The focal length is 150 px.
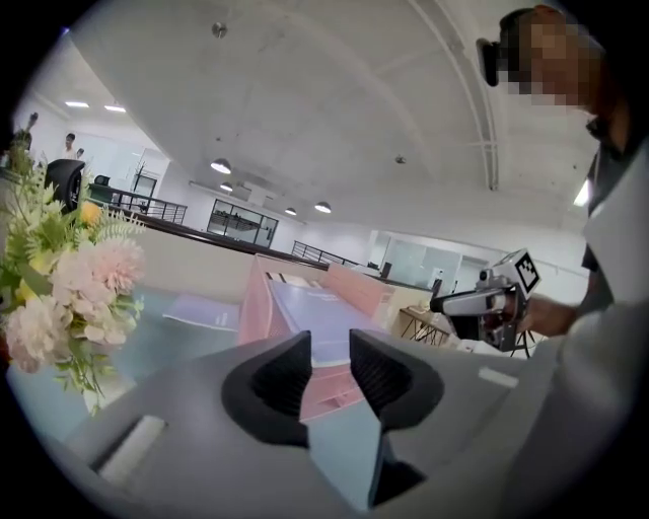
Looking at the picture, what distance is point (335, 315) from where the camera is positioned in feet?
0.949

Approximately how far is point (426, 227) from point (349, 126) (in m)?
2.761

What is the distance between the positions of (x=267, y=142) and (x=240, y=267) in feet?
13.359

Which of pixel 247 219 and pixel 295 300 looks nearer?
pixel 295 300

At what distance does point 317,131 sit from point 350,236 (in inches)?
133.98

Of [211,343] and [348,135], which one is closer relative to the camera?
[211,343]

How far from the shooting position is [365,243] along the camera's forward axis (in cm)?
491.3

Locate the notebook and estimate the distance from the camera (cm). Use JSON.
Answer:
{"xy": [313, 314], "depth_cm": 26.2}

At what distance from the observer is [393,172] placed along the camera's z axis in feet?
10.927

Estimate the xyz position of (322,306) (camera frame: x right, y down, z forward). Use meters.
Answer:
(-0.006, 0.106, 0.316)

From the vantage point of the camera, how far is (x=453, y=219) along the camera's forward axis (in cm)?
272.9

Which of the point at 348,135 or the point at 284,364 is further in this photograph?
the point at 348,135

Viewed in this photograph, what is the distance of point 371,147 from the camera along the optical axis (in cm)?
276.6

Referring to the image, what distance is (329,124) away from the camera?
7.930 feet

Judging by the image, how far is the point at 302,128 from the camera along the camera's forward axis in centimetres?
262.8

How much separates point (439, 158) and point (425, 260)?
3.214 meters

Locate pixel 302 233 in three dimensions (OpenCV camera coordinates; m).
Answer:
(-0.954, -0.974, 6.225)

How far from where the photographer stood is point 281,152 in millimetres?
3553
